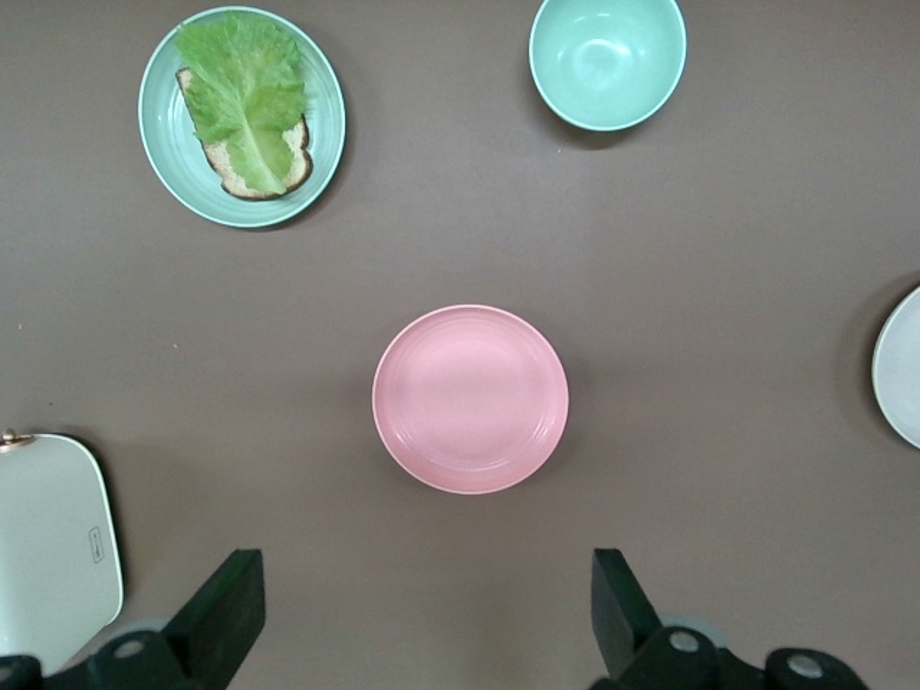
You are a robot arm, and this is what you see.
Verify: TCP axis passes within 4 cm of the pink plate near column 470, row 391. Yes
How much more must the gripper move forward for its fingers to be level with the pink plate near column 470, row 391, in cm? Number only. 42.1
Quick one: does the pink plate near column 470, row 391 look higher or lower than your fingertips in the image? Higher
